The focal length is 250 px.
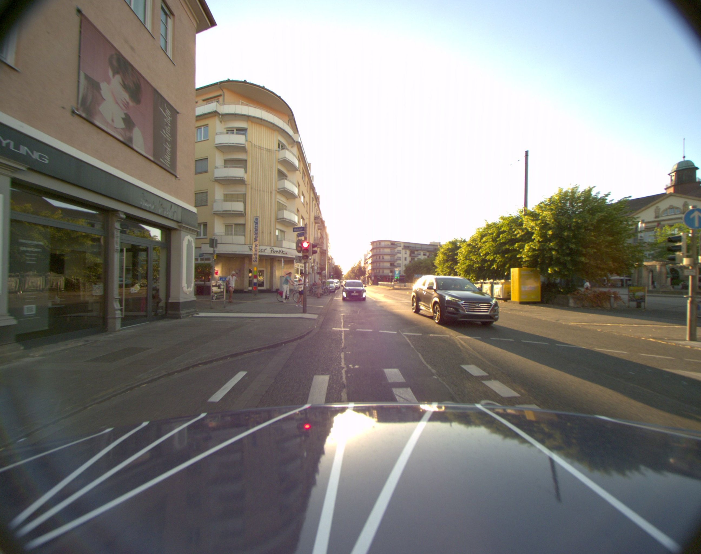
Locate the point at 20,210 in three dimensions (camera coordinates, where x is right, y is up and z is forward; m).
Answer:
(-6.91, 1.46, 5.14)

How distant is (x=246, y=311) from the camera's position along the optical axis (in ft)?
37.2

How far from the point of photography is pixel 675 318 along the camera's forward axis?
11333 millimetres

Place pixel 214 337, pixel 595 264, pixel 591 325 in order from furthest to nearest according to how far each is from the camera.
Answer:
pixel 595 264 > pixel 591 325 > pixel 214 337

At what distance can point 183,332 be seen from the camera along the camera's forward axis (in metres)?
6.97

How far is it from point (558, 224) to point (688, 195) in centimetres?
9006

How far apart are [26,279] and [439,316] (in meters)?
9.71

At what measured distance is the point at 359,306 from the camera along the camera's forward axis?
14431mm

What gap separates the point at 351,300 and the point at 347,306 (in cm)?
480

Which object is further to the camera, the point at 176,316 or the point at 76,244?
the point at 76,244

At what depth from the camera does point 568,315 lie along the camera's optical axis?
12.6m

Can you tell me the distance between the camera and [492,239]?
20.7 m

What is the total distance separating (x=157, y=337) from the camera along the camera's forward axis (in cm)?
630

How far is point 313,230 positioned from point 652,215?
8778 centimetres

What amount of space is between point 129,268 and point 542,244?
43322 mm

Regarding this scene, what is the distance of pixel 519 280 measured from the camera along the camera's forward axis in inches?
649

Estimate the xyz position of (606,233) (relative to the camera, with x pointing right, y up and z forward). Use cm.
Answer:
(1457, 265, 1410)

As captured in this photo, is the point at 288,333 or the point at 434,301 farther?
the point at 434,301

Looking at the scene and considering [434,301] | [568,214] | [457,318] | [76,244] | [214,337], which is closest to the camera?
[214,337]

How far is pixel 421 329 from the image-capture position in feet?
26.3

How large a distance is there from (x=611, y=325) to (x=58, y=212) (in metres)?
17.7

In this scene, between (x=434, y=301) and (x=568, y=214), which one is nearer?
(x=434, y=301)

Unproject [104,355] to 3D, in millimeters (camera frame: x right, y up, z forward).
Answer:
(-4881, -1495, 4851)
